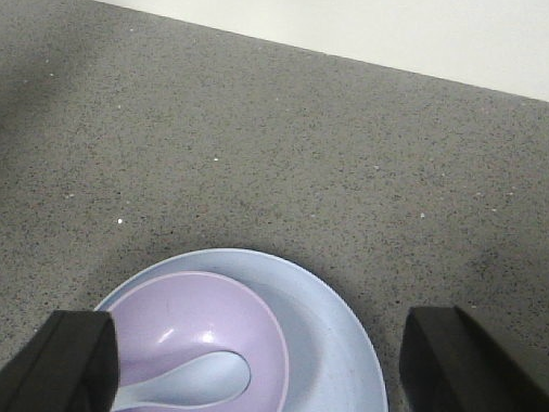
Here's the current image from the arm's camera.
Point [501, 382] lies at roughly 0.093 m from the camera.
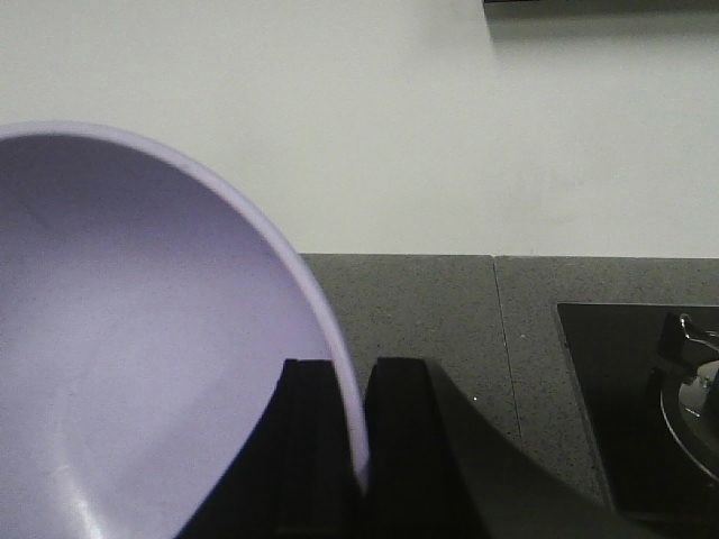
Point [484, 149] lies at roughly 0.651 m from the camera.
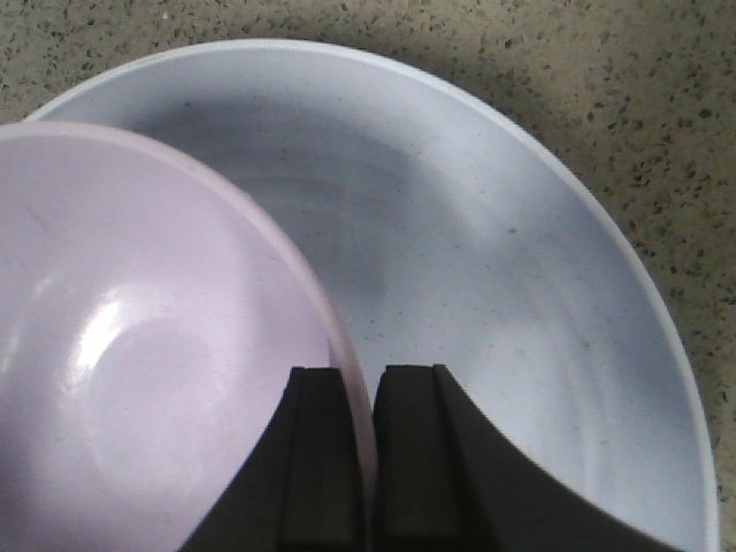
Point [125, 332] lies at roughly 0.167 m from the camera.
